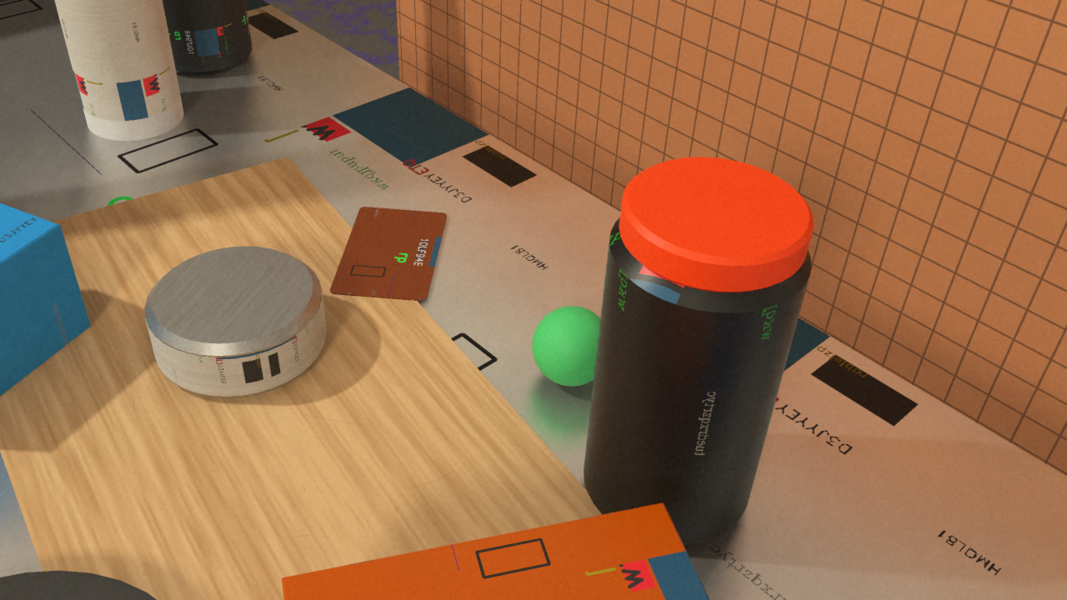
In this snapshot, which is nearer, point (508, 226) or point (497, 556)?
point (497, 556)

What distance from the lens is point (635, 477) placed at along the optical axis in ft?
1.34

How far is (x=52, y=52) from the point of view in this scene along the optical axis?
770mm

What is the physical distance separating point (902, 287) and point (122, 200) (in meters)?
0.57

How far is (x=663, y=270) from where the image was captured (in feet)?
1.15

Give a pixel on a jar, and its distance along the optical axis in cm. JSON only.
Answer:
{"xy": [694, 339], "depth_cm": 35.7}

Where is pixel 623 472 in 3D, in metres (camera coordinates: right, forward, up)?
(0.037, 0.413, -0.070)

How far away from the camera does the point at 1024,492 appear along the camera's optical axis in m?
0.47

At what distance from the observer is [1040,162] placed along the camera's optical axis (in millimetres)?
679

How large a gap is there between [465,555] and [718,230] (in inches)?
5.54

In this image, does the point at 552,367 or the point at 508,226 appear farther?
the point at 508,226

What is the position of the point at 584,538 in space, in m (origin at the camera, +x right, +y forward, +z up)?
(0.018, 0.350, -0.082)

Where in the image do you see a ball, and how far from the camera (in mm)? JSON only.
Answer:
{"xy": [567, 345], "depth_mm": 485}

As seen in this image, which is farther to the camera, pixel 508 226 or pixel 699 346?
pixel 508 226

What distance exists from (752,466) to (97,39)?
1.569 ft

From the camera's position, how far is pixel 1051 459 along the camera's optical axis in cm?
76.6

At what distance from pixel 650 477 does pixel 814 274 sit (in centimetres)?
50.4

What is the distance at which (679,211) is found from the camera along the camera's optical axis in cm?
36.0

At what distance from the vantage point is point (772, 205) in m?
0.36
